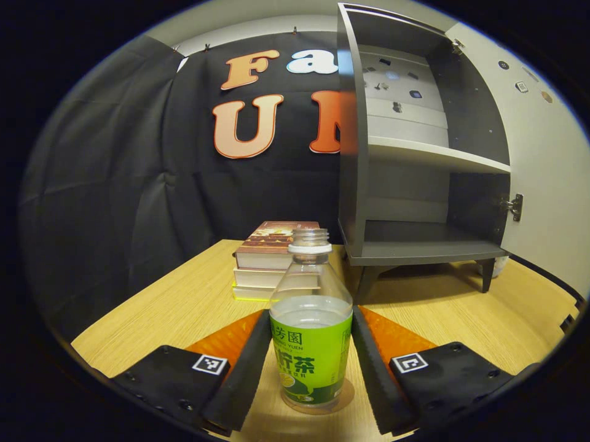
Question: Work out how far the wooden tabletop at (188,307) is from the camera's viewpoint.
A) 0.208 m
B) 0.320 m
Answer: B

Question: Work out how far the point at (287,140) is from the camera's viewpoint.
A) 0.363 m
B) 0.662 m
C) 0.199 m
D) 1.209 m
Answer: B

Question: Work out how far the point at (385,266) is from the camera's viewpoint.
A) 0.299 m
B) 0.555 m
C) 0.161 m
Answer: A

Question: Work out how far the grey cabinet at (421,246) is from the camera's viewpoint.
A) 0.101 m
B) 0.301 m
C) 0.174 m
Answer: B

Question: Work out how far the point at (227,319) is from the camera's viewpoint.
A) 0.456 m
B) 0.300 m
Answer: B

